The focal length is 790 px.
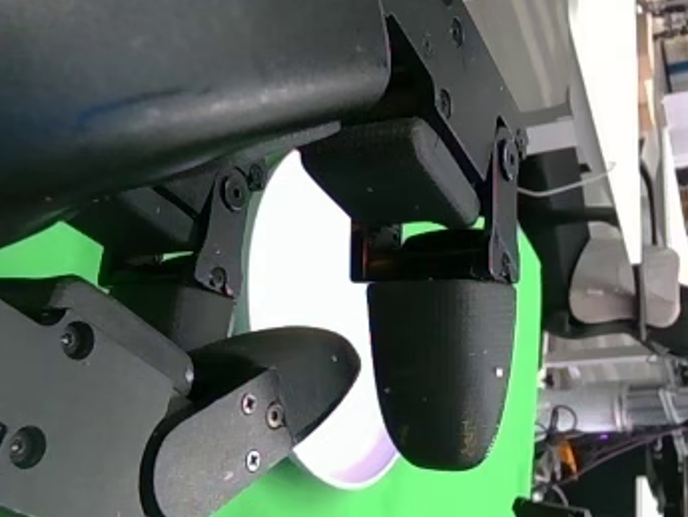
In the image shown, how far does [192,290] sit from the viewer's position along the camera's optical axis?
138 mm

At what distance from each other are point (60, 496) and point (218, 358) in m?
0.04

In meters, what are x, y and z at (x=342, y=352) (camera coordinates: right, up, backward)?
(0.000, -0.017, -0.138)

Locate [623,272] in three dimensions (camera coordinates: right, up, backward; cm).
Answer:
(70.4, -3.5, -192.9)

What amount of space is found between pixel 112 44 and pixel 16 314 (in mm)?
34

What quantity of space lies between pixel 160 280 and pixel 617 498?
3.09 metres

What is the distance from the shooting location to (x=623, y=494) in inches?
113.41

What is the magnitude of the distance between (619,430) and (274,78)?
9.125 feet

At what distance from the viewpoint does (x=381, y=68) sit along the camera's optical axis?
95 mm

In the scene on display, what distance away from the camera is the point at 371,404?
0.48 m

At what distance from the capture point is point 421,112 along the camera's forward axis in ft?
0.40

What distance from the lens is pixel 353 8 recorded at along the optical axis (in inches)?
3.62

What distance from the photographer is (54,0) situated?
2.51 inches

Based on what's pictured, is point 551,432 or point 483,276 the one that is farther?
point 551,432

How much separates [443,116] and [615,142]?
1.35m

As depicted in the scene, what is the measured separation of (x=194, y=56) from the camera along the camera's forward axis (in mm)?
74

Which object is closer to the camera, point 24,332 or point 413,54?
point 24,332

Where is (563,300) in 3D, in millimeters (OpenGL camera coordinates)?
(572, -109, -2001)

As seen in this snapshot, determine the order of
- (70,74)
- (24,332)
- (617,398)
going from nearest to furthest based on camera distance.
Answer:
(70,74) → (24,332) → (617,398)

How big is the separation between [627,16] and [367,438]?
1.42m

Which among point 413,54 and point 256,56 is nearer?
point 256,56

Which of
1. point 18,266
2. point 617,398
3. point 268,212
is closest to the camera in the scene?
point 18,266

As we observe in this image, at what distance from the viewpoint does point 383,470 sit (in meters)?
0.44
